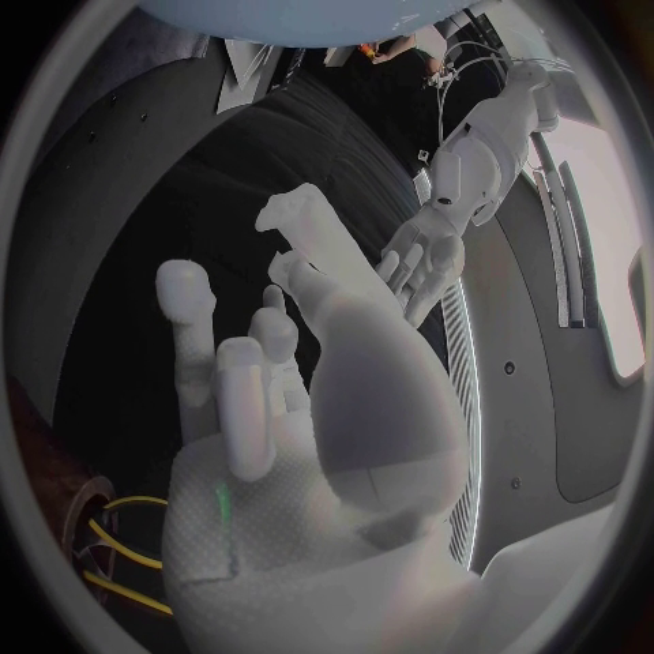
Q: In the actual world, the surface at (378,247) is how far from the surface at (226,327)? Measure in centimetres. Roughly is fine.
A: 89
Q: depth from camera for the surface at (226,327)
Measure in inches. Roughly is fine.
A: 18
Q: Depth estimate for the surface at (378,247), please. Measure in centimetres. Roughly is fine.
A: 101
